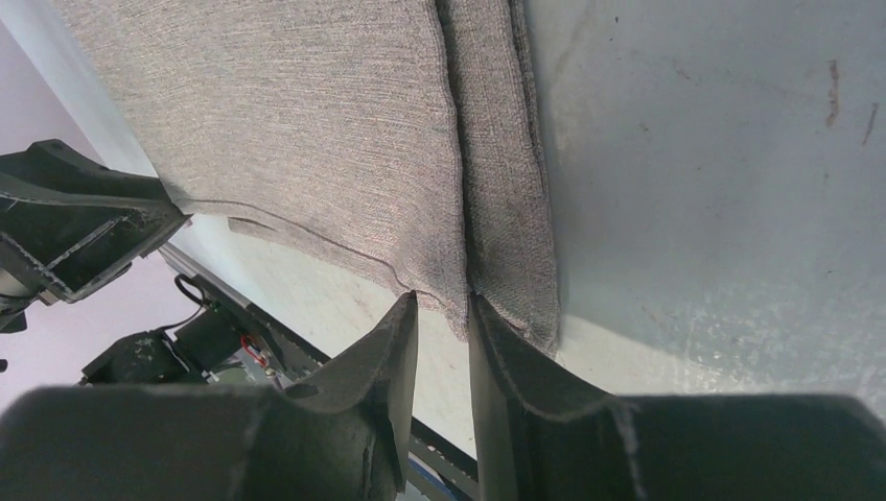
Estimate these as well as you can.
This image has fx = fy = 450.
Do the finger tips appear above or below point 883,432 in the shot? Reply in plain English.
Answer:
In the shot, the finger tips are above point 883,432.
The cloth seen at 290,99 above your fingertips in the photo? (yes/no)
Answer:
Yes.
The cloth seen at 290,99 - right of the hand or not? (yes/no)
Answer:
no
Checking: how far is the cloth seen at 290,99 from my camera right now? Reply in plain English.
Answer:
From where the picture was taken, the cloth seen at 290,99 is about 6.4 inches away.
